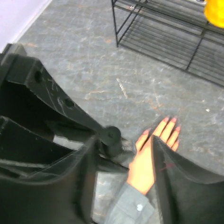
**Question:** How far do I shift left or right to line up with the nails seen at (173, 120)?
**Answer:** Right by 11.2 centimeters.

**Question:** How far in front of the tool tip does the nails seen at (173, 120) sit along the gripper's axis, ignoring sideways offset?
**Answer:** 19.7 centimeters.

